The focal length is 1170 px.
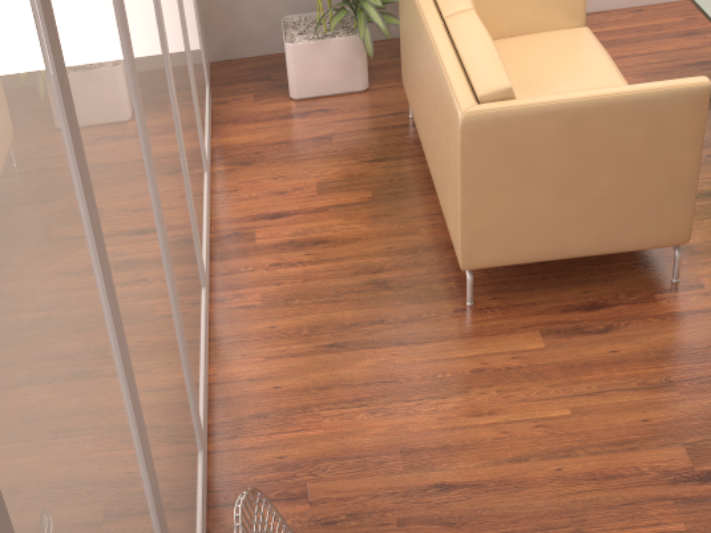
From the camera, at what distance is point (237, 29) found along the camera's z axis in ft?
22.9

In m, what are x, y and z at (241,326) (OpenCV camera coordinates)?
(-0.45, 0.24, 4.65)

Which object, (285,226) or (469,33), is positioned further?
(285,226)

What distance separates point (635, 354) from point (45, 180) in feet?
9.52

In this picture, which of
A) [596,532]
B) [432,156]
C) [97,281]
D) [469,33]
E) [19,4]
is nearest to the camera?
[19,4]

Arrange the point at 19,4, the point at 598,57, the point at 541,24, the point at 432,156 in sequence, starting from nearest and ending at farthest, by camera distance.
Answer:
the point at 19,4, the point at 432,156, the point at 598,57, the point at 541,24

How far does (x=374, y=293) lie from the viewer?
479 centimetres

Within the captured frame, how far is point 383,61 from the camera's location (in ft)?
22.4

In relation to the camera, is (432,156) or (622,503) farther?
(432,156)

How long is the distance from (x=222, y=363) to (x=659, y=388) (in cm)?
157

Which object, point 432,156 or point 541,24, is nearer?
point 432,156

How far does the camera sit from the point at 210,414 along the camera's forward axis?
418cm

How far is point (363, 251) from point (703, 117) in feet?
4.72

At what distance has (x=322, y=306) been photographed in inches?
186

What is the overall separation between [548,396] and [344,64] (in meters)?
2.81

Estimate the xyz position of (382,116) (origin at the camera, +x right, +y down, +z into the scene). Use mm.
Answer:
(126, -755, 6207)

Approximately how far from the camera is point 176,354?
3.43 metres

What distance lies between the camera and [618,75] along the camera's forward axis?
5.36 m

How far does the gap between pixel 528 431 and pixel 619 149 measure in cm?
109

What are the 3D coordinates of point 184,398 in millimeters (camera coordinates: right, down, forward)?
(-517, 394, 3506)

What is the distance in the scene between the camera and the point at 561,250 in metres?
4.57

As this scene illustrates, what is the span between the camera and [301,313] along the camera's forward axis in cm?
470

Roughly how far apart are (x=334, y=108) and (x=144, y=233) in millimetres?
3414
